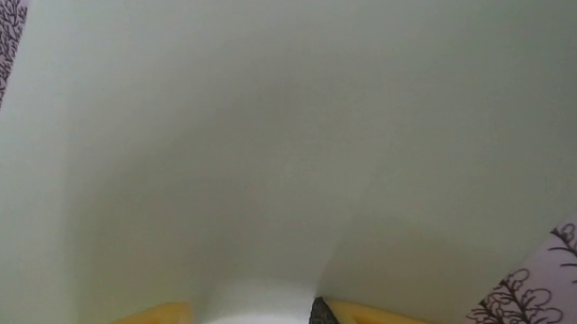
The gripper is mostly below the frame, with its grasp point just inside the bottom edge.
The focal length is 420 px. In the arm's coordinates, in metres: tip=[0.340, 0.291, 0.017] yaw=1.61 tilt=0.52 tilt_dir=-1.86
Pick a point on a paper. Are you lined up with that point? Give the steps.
Paper: at (282, 95)
Spot straight below the gripper: (268, 305)
Offset right in the image ≈ 0.004 m
Offset up in the image ≈ 0.050 m
Image right, in the arm's axes = (cos(yaw), sin(yaw)) = (cos(1.61), sin(1.61)) = (-0.039, 0.999)
Image up, in the arm's axes = (-sin(yaw), cos(yaw)) = (-0.999, -0.039)
Move = offset right * image right + offset up * image up = 0.004 * (-0.039, 0.999) + 0.050 * (-0.999, -0.039) = (-0.050, 0.002) m
Goal = tip + move = (0.340, 0.291) + (-0.050, 0.002) = (0.290, 0.293) m
Distance to move = sqrt((-0.050)^2 + 0.002^2) = 0.050 m
Lined up (within 0.02 m)? 0.050 >= 0.02, so no
